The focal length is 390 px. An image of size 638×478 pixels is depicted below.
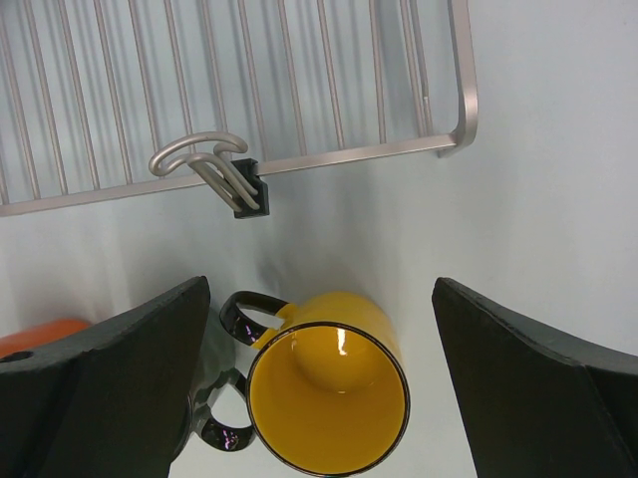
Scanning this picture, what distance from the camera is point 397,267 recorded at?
10.88 inches

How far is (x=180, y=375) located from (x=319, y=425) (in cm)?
14.9

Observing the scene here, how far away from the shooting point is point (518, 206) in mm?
260

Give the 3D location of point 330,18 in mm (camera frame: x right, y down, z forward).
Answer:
(5, -153, 265)

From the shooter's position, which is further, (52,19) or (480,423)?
(52,19)

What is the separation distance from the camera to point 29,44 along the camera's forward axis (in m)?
0.30

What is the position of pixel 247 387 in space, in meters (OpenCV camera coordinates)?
(-0.041, 0.079, 0.210)

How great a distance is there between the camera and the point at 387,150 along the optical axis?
0.20 metres

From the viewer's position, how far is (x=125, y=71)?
29.0 centimetres

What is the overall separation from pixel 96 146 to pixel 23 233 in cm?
9.9

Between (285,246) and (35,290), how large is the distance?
0.22m

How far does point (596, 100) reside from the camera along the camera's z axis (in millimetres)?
247

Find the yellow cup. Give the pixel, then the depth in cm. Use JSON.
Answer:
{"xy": [329, 408], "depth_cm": 26.1}

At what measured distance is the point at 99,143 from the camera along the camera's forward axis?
0.980 feet

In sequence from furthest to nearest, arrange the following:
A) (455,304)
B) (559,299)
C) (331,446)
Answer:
(559,299) > (331,446) > (455,304)

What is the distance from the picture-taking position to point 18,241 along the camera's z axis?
319mm

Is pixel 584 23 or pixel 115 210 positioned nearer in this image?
pixel 584 23

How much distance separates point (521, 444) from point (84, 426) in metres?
0.09
